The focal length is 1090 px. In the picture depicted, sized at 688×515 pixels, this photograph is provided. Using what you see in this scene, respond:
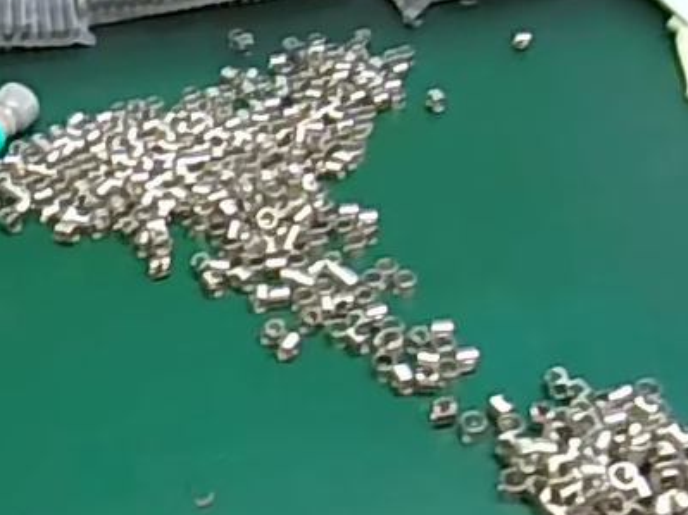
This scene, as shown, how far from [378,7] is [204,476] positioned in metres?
0.39

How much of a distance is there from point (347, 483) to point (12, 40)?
0.39m

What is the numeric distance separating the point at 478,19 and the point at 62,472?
41.3 cm

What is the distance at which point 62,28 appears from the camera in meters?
0.68

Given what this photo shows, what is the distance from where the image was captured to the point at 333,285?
502 millimetres

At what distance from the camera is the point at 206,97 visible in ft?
2.04

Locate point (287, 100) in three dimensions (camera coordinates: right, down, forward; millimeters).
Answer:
(-33, -91, 621)

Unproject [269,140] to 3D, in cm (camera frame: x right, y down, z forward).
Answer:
(-4.0, -6.4, 58.4)

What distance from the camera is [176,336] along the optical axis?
483 mm

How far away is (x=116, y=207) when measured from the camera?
0.55 meters

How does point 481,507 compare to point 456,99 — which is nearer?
point 481,507

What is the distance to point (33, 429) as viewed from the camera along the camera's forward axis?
1.468 feet

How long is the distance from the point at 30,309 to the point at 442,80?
280mm

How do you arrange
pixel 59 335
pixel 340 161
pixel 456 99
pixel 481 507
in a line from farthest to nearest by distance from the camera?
pixel 456 99 > pixel 340 161 > pixel 59 335 > pixel 481 507

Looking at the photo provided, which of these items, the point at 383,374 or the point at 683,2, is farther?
the point at 683,2

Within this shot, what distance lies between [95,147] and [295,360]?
19.0cm

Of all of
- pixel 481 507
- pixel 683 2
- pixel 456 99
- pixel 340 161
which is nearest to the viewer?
pixel 481 507

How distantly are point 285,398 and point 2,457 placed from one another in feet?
0.38

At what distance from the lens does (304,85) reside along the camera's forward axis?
634 millimetres

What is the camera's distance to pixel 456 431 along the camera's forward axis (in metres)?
0.45

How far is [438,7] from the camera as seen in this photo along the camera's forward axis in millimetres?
714

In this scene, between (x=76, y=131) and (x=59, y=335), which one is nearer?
(x=59, y=335)

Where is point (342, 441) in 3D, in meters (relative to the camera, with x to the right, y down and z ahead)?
(-0.001, 0.075, 0.448)
